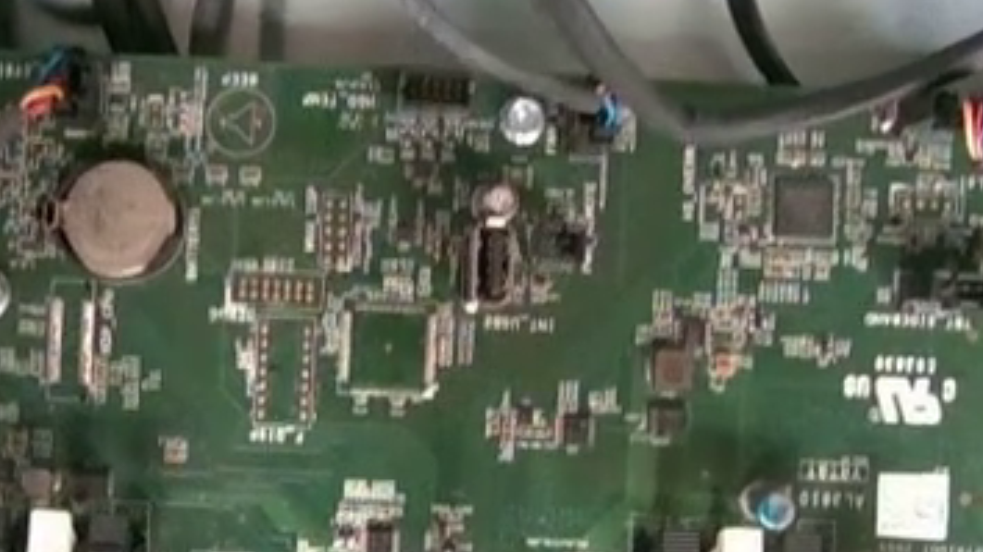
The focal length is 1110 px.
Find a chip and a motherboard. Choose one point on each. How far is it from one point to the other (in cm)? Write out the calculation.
Chip: at (803, 198), depth ~ 19.8 cm
Motherboard: at (773, 484), depth ~ 19.8 cm
Difference across the image ~ 5.2 cm
Depth difference = 19.8 - 19.8 = 0.0 cm
Distance = sqrt(difference across the image**2 + depth difference**2) = sqrt(5.2**2 + 0.0**2) = 5.2 cm
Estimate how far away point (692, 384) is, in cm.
19.8
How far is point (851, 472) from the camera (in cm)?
19.8
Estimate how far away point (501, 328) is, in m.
0.198
